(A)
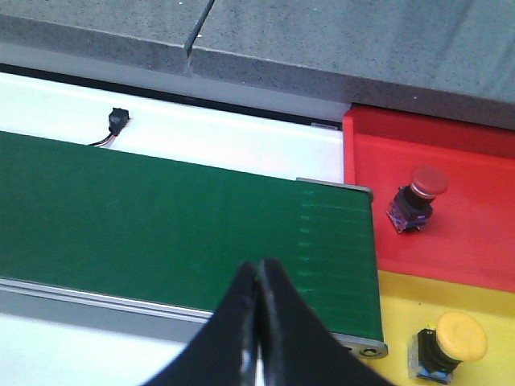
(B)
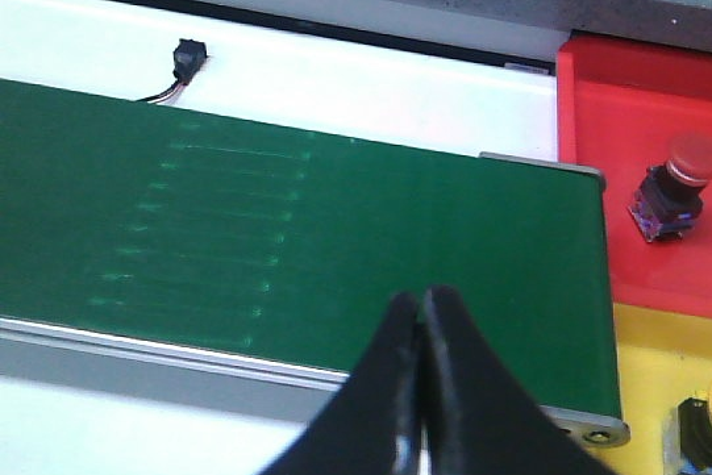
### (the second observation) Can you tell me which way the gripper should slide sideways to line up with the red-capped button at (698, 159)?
Right

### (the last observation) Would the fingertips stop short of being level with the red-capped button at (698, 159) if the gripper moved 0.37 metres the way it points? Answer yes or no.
No

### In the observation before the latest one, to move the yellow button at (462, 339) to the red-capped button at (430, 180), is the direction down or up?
Up

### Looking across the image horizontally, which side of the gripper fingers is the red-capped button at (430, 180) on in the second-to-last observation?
Right

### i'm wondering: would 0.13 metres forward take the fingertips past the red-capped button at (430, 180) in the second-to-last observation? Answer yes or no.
No

